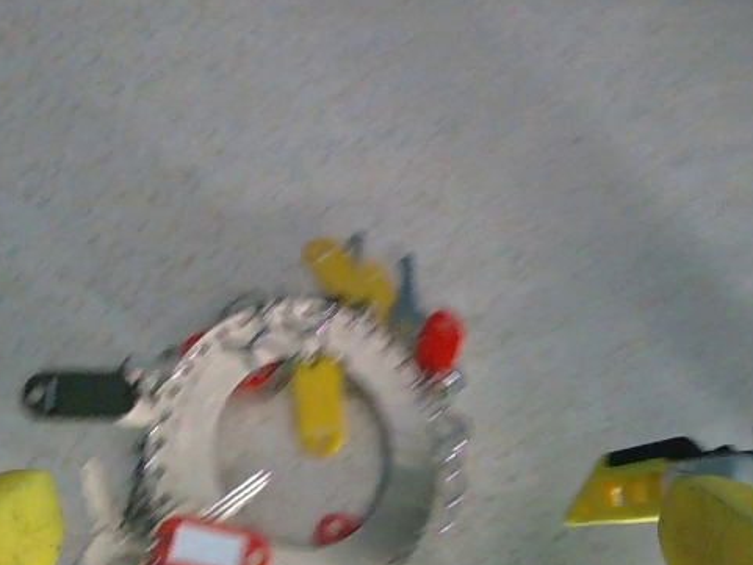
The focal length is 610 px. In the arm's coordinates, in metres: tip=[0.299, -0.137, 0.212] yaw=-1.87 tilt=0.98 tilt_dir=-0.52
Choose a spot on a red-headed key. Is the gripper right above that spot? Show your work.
Red-headed key: pixel (196, 548)
Spot straight below the gripper: (223, 559)
Error right in the image: about -0.012 m
Error up in the image: about 0.004 m
Image right, in the arm's axes = (cos(yaw), sin(yaw)) = (cos(-1.87), sin(-1.87)) = (-0.295, -0.956)
Image up, in the arm's axes = (-sin(yaw), cos(yaw)) = (0.956, -0.295)
Move = error right * image right + error up * image up = -0.012 * (-0.295, -0.956) + 0.004 * (0.956, -0.295) = (0.007, 0.010) m
Target = tip + move = (0.299, -0.137) + (0.007, 0.010) = (0.306, -0.127) m
Length of the move = sqrt(0.007^2 + 0.010^2) = 0.012 m
Lined up (within 0.02 m)? 0.012 < 0.02, so yes
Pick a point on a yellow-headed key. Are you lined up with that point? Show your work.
Yellow-headed key: pixel (317, 382)
Spot straight below the gripper: (223, 559)
Error right in the image: about 0.036 m
Error up in the image: about 0.079 m
Image right, in the arm's axes = (cos(yaw), sin(yaw)) = (cos(-1.87), sin(-1.87)) = (-0.295, -0.956)
Image up, in the arm's axes = (-sin(yaw), cos(yaw)) = (0.956, -0.295)
Move = error right * image right + error up * image up = 0.036 * (-0.295, -0.956) + 0.079 * (0.956, -0.295) = (0.065, -0.058) m
Target = tip + move = (0.299, -0.137) + (0.065, -0.058) = (0.364, -0.195) m
Length of the move = sqrt(0.065^2 + (-0.058)^2) = 0.087 m
Lined up (within 0.02 m)? 0.087 >= 0.02, so no
